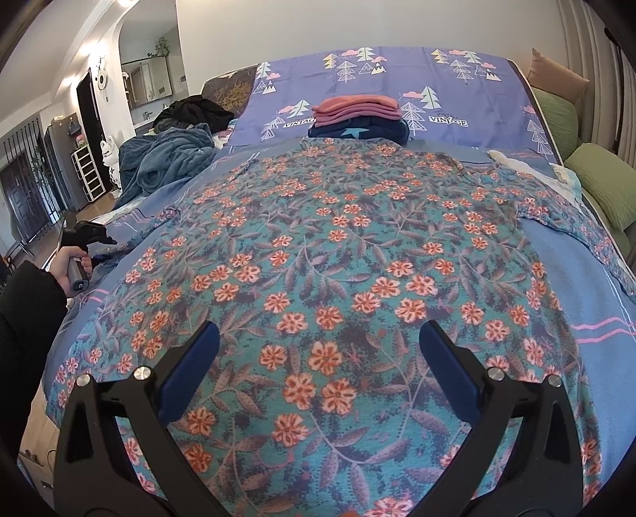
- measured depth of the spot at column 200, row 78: 1371 mm
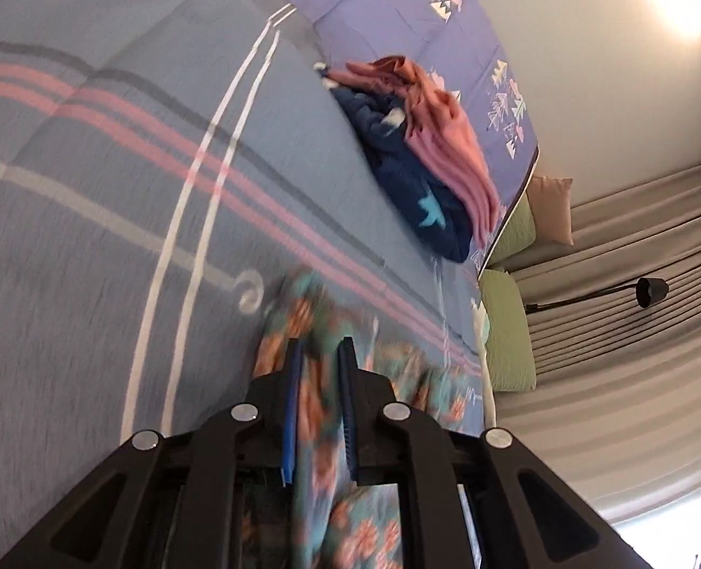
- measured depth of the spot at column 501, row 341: 1198 mm
